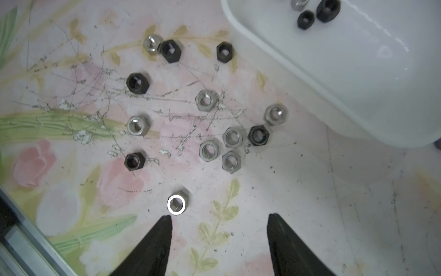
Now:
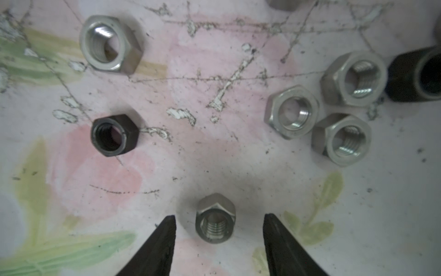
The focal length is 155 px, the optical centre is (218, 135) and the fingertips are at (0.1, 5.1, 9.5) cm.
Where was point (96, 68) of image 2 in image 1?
[131, 134]
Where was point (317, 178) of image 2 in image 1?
[227, 181]
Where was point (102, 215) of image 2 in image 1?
[121, 204]
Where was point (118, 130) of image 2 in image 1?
[136, 159]
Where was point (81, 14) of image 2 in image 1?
[127, 113]
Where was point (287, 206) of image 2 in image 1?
[214, 197]
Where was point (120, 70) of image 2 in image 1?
[140, 134]
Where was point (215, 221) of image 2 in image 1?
[176, 204]
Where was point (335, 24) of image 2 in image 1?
[226, 116]
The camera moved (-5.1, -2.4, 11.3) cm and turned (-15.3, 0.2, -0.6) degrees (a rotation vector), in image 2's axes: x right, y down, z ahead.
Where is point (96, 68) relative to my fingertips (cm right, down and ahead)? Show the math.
Match in image 1: (131, 134)
Lens distortion: small
Corrected for the turn = (131, 134) rotated by (15.3, -0.2, 0.6) degrees = (127, 90)
Disparity in x = 127 - 96 = 31 px
Pixels from centre = 127 - 218 = -91 px
Depth = (focal length × move right - pixels from centre × move ahead) / disparity = (155 × (-5.1) - (-91) × 11.3) / 31 = (-790.5 - (-1028.3)) / 31 = 237.8 / 31 = 7.7 cm
Right of the camera ≈ -6.1 cm
Down from the camera ≈ -3.1 cm
From the fingertips = (right, down, depth) - fingertips = (-6.1, -3.1, 7.7) - (0.1, 5.1, 9.5) = (-6.2, -8.2, -1.8) cm
Would the fingertips close on that exact spot? no
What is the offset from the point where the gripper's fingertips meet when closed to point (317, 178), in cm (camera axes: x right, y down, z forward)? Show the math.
Match in image 1: (227, 181)
Lens distortion: small
Corrected for the turn = (227, 181) rotated by (15.3, -0.2, 0.6) degrees = (226, 138)
Disparity in x = 226 - 317 = -91 px
Pixels from centre = 226 - 218 = 8 px
Depth = (focal length × move right - pixels from centre × move ahead) / disparity = (155 × (-5.1) - 8 × 11.3) / (-91) = (-790.5 - 90.4) / (-91) = -880.9 / (-91) = 9.7 cm
Right of the camera ≈ 6.2 cm
Down from the camera ≈ 2.5 cm
From the fingertips = (right, down, depth) - fingertips = (6.2, 2.5, 9.7) - (0.1, 5.1, 9.5) = (6.1, -2.6, 0.2) cm
Would the fingertips close on that exact spot? no
